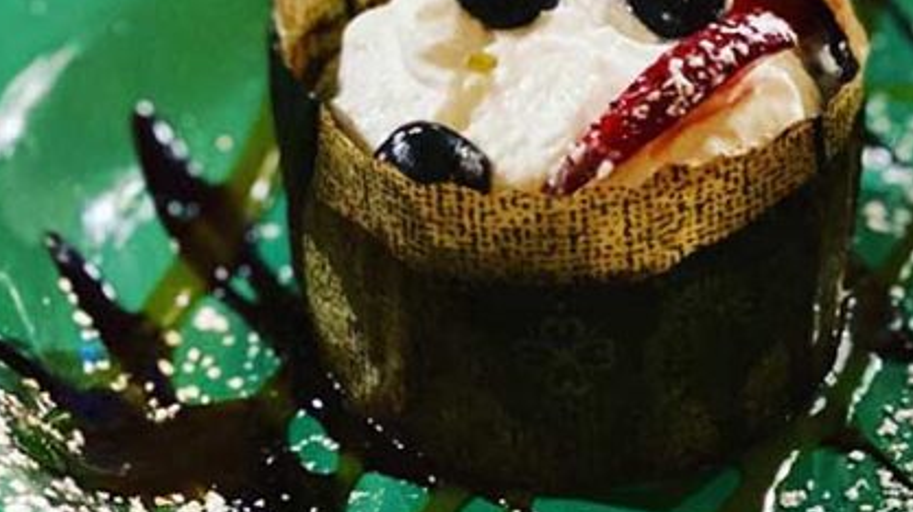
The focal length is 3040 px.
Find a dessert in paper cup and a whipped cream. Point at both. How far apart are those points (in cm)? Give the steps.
Dessert in paper cup: pixel (570, 176), depth ≈ 35.0 cm
Whipped cream: pixel (537, 75), depth ≈ 35.7 cm
Gap across the image ≈ 1.3 cm
Depth gap = 35.7 - 35.0 = 0.7 cm
Distance = sqrt(gap across the image^2 + depth gap^2) = sqrt(1.3^2 + 0.7^2) = 1.5 cm
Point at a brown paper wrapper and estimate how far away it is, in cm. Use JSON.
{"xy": [563, 272], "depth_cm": 35.4}
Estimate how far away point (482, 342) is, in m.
0.363
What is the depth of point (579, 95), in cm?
35.5
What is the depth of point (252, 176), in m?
0.422
